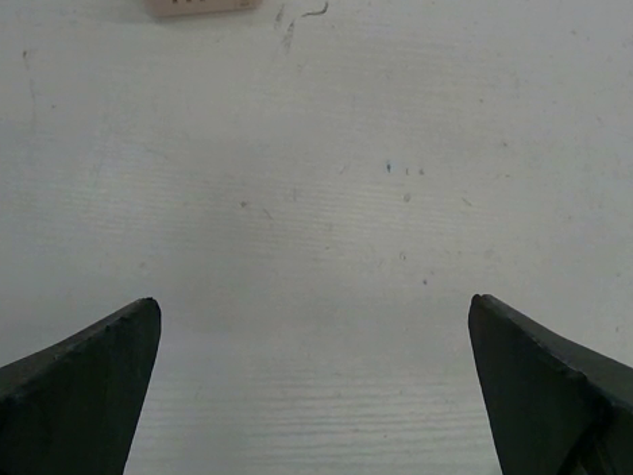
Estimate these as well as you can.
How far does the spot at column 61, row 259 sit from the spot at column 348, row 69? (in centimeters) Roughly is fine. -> 17 centimeters
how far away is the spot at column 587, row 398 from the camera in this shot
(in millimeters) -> 77 millimeters
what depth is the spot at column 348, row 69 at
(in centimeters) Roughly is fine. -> 27 centimeters
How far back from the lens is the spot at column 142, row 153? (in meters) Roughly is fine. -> 0.26 meters
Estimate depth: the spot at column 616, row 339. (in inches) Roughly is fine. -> 11 inches
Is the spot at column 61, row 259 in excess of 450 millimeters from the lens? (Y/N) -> N
